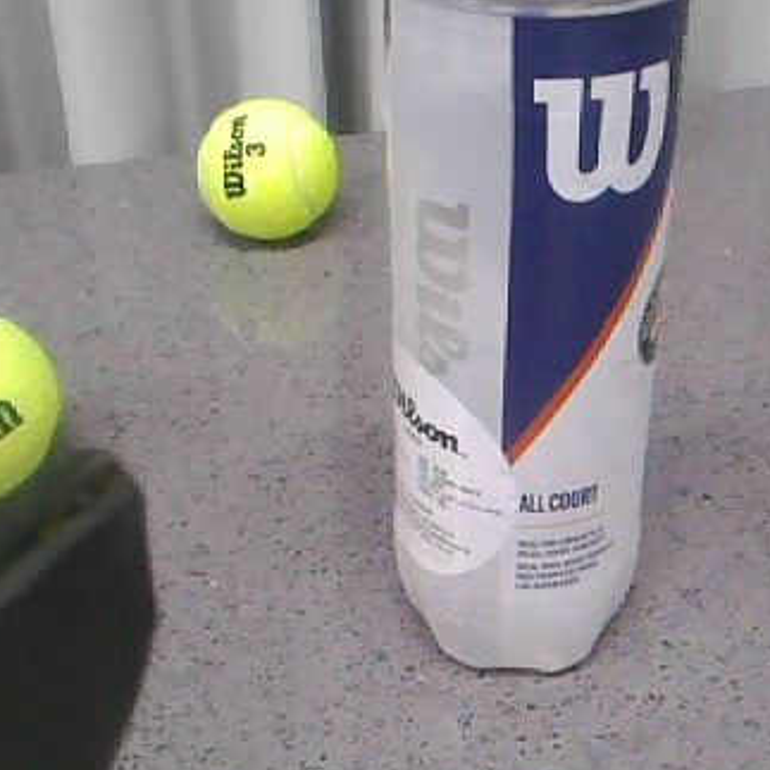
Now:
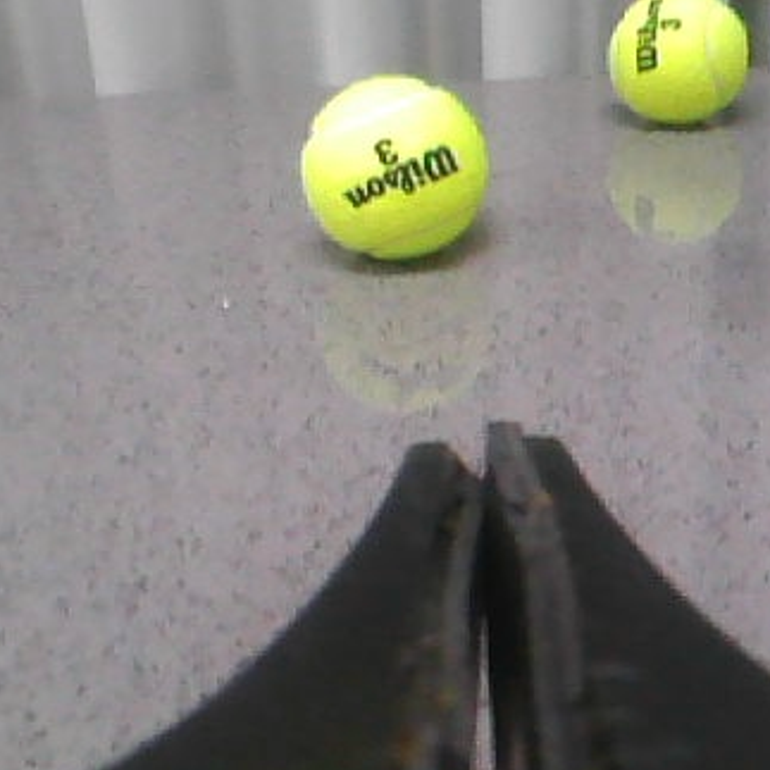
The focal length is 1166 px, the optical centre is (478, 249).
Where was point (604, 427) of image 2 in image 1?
[177, 753]
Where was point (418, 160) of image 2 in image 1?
out of view
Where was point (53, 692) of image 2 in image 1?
out of view
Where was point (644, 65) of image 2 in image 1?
[233, 191]
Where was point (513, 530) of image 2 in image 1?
on the gripper
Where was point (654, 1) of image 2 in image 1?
[237, 119]
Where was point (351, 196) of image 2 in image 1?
out of view
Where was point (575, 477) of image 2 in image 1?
on the gripper
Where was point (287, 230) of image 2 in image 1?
out of view
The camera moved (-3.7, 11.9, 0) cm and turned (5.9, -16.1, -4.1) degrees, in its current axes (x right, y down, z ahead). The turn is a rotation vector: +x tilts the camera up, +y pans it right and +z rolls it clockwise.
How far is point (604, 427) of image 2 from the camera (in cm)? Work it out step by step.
Match in image 1: (177, 753)
Lens distortion: small
Corrected for the turn = (177, 753) rotated by (-5.9, 16.1, 4.1) degrees = (465, 869)
Shift in y = 869 - 427 = 442 px
Pixels from centre = 869 - 249 = 620 px
Depth = (focal length * move down - pixels from centre * move ahead) / shift = (1166 * 11.9 - 620 * 0) / 442 = (13875.4 - 0) / 442 = 13875.4 / 442 = 31.4 cm
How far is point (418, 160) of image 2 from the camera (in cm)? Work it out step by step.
Match in image 1: out of view, so can't triangulate
Estimated depth ~ 40.4 cm
